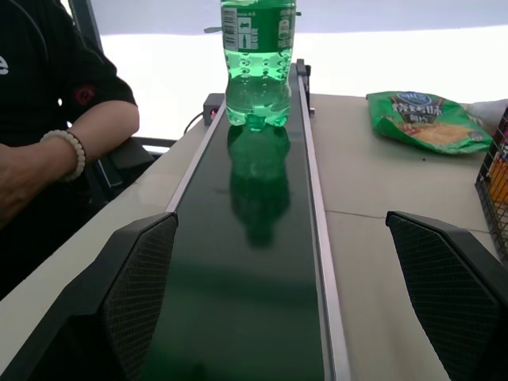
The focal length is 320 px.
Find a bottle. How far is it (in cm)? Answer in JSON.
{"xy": [258, 27], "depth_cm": 26.0}
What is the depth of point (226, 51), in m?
0.29
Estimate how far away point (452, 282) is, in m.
0.07
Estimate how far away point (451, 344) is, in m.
0.07
